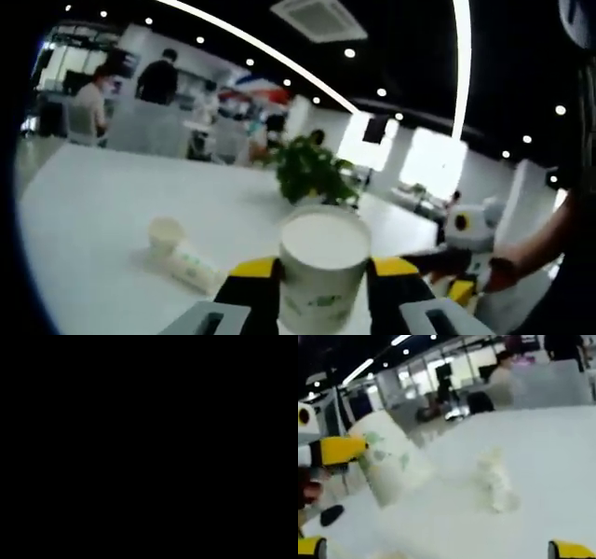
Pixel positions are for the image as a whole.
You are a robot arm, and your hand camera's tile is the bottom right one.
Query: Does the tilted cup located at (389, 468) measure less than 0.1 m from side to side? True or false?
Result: true
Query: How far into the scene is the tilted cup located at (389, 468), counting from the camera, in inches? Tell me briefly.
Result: The camera is separated from the tilted cup located at (389, 468) by 7 in.
